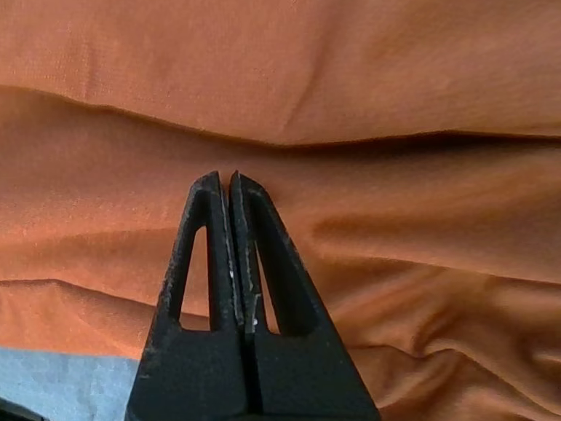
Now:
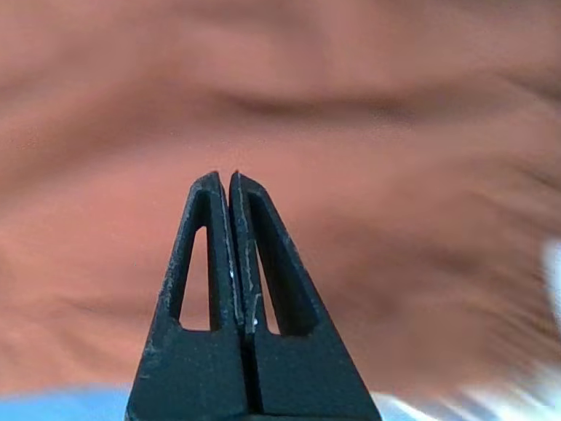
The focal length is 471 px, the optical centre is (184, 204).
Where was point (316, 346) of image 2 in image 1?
on the gripper
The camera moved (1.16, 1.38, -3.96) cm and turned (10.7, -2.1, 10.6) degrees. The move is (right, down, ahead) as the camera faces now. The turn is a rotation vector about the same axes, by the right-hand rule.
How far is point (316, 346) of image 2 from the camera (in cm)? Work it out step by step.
Same point in image 1: it moves with the camera, so can't triangulate
Depth ≈ 7.9 cm
